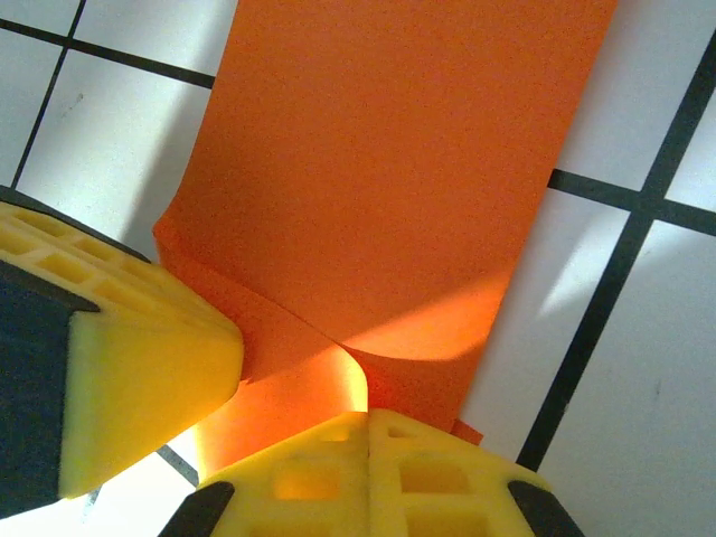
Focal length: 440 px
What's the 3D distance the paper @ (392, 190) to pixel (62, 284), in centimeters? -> 6.8
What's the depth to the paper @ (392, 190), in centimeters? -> 10.1
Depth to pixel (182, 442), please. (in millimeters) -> 118
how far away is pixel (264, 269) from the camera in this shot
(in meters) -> 0.113
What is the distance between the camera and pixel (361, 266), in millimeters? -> 102
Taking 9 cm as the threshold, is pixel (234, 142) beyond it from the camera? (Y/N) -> Y
